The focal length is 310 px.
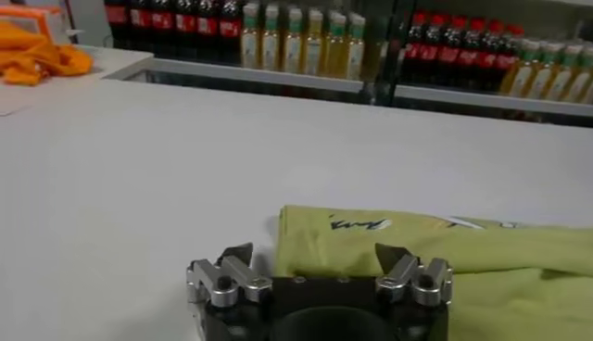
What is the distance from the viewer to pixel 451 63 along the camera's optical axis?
1.08 metres

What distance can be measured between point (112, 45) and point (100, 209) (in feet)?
3.22

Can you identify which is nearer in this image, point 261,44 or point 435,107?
point 261,44

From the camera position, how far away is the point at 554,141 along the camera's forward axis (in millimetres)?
561

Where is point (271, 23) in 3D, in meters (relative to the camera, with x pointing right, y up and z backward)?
(-0.084, 0.495, -0.995)

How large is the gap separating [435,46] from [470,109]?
17.10 inches

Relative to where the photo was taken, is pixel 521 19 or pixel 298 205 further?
pixel 521 19

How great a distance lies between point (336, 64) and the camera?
41.96 inches

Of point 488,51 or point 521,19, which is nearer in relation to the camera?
point 488,51

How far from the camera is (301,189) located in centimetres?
32.3

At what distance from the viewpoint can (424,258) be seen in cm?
24.1

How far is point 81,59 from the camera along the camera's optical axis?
0.59 m

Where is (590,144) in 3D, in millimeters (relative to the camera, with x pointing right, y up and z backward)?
(553, 58, -570)

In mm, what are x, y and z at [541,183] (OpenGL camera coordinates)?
(328, -10, -406)

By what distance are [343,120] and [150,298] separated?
398 mm

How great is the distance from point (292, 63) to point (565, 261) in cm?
94.9

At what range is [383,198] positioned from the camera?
32.6cm

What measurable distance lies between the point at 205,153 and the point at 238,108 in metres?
0.16

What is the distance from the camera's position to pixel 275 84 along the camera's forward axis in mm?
1200

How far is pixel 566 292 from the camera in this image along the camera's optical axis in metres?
0.24

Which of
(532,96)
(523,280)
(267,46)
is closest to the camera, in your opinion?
(523,280)

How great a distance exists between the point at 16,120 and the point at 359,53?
0.94 metres

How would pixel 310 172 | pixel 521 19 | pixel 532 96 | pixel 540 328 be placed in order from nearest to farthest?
pixel 540 328, pixel 310 172, pixel 532 96, pixel 521 19
